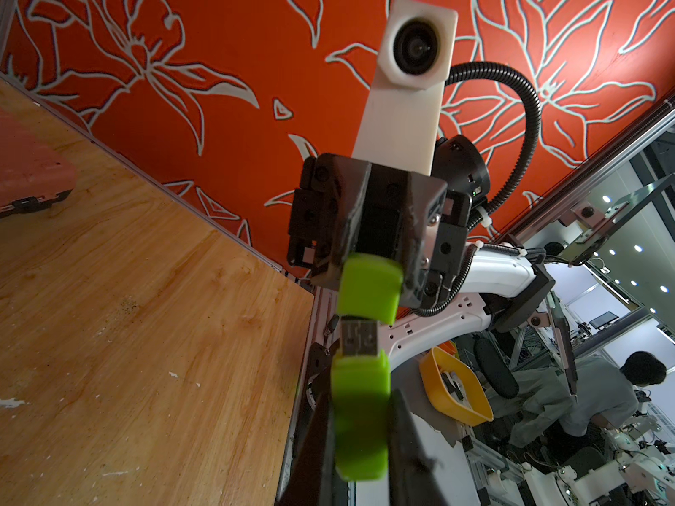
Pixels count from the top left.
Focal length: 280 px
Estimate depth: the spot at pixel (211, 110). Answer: 596 mm
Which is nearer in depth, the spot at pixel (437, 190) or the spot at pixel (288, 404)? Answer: the spot at pixel (437, 190)
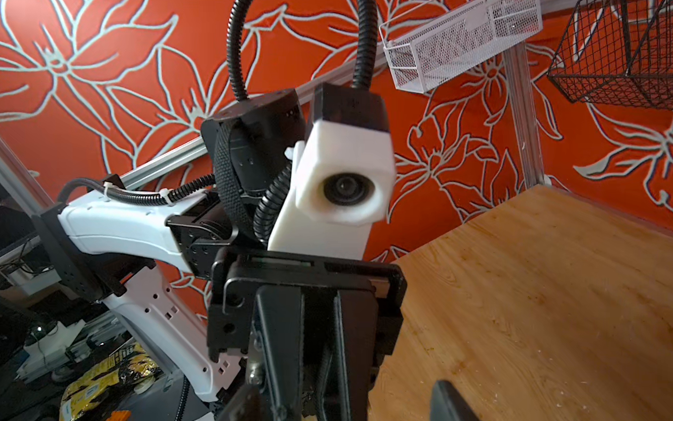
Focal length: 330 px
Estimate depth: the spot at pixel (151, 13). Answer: 607 mm
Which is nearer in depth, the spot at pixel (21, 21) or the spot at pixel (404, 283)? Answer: the spot at pixel (404, 283)
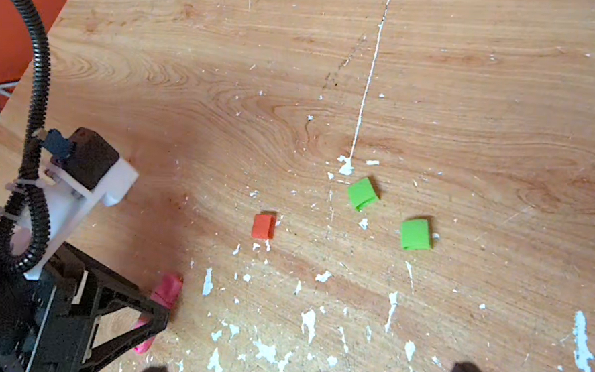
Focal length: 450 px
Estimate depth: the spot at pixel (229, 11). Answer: 481 mm
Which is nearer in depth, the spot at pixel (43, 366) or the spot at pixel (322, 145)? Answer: the spot at pixel (43, 366)
